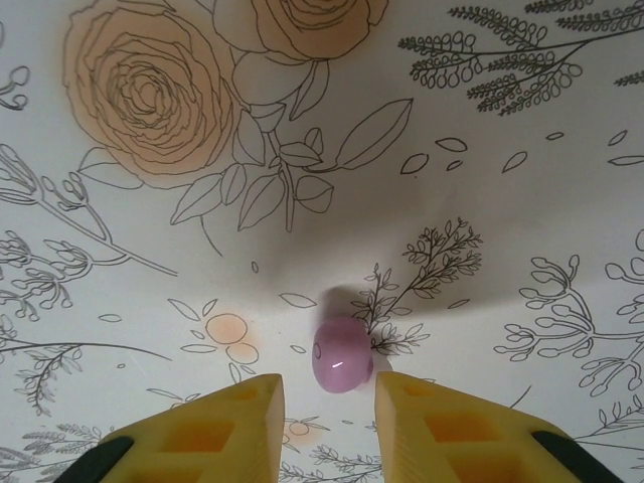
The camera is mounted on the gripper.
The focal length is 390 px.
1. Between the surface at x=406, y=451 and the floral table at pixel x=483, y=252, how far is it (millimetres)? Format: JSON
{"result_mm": 52}
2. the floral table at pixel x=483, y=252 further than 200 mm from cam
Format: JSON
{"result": false}
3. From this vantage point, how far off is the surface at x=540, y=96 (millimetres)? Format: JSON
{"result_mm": 78}
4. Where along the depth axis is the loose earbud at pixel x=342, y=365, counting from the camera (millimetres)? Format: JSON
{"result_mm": 99}
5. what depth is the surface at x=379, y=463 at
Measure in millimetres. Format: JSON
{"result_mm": 137}
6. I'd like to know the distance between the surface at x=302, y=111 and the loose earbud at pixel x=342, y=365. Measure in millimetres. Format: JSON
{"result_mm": 62}
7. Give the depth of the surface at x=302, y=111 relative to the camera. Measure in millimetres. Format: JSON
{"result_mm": 84}
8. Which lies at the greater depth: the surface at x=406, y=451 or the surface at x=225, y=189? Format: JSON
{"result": "surface at x=225, y=189"}
